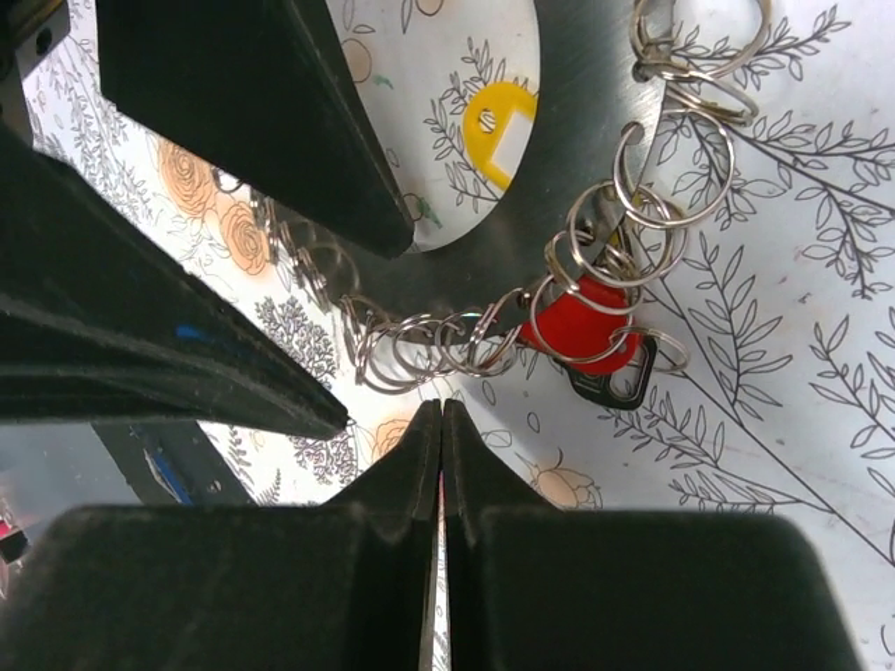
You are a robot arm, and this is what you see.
Prompt: How far is the red key @ (579, 332) from my fingertips (cm)? A rough figure will do. Don't use digits.
Response: Four centimetres

